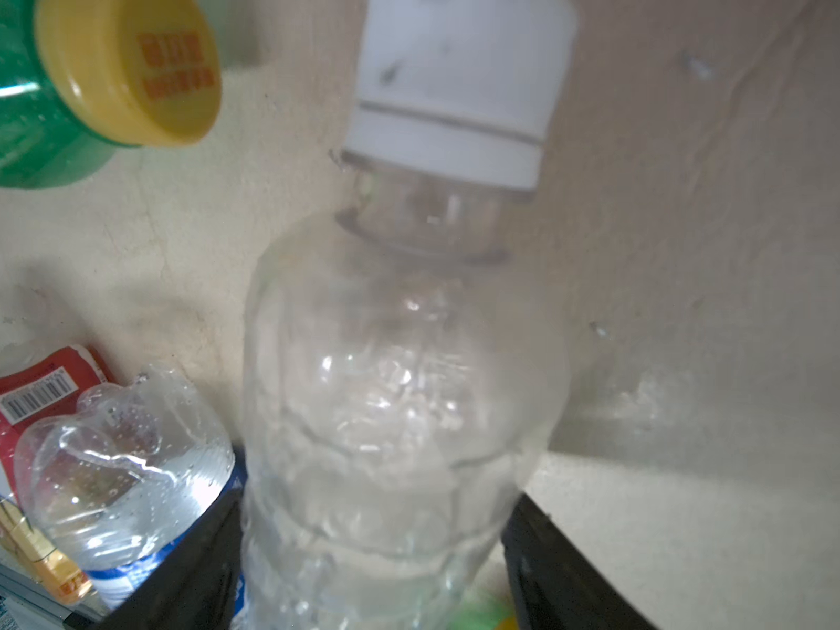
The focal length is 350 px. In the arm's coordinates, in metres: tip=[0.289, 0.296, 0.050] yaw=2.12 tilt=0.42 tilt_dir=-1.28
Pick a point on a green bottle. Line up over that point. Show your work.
Green bottle: at (16, 88)
Going straight down, the gripper lands at: (407, 433)
Error right in the image ~ -0.072 m
Error up in the image ~ 0.095 m
Image right, in the arm's axes = (cos(yaw), sin(yaw)) = (cos(2.12), sin(2.12)) = (-0.522, 0.853)
Image up, in the arm's axes = (-sin(yaw), cos(yaw)) = (-0.853, -0.522)
Move = error right * image right + error up * image up = -0.072 * (-0.522, 0.853) + 0.095 * (-0.853, -0.522) = (-0.043, -0.111) m
Target = tip + move = (0.289, 0.296) + (-0.043, -0.111) = (0.246, 0.185) m
Distance to move = sqrt((-0.043)**2 + (-0.111)**2) = 0.119 m
Lined up before the move (within 0.02 m)? 0.119 >= 0.02, so no
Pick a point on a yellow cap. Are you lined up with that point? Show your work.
Yellow cap: at (128, 55)
Going straight down, the gripper lands at: (407, 433)
Error right in the image ~ -0.042 m
Error up in the image ~ 0.098 m
Image right, in the arm's axes = (cos(yaw), sin(yaw)) = (cos(2.12), sin(2.12)) = (-0.522, 0.853)
Image up, in the arm's axes = (-sin(yaw), cos(yaw)) = (-0.853, -0.522)
Move = error right * image right + error up * image up = -0.042 * (-0.522, 0.853) + 0.098 * (-0.853, -0.522) = (-0.062, -0.087) m
Target = tip + move = (0.289, 0.296) + (-0.062, -0.087) = (0.227, 0.209) m
Distance to move = sqrt((-0.062)**2 + (-0.087)**2) = 0.107 m
Lined up (within 0.02 m)? 0.107 >= 0.02, so no
